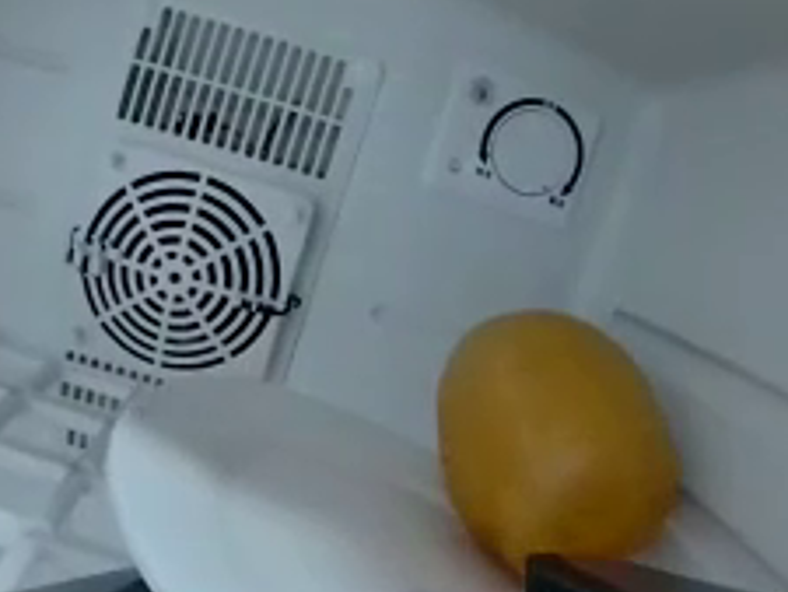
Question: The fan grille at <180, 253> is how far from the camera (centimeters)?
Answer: 19 centimeters

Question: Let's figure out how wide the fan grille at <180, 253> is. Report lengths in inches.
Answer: 3 inches

